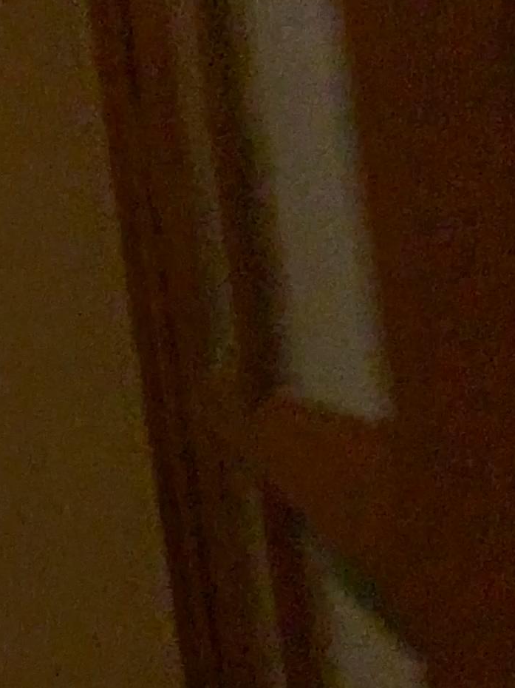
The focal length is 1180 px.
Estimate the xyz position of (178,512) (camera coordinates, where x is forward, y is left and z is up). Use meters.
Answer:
(1.15, 0.08, -0.17)

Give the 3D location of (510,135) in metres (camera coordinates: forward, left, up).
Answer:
(0.24, -0.05, 0.04)

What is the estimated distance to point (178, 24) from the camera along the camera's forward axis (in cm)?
90

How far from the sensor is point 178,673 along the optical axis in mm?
1214

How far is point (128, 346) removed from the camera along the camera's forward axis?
1327 millimetres

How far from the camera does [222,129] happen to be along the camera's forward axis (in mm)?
914

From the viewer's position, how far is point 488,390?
0.81 ft

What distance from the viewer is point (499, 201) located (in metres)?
0.24

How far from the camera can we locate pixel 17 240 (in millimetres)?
1349

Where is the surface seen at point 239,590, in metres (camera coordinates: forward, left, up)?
(1.11, 0.02, -0.23)

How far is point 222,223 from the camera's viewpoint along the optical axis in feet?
3.04

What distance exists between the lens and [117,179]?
1106 mm
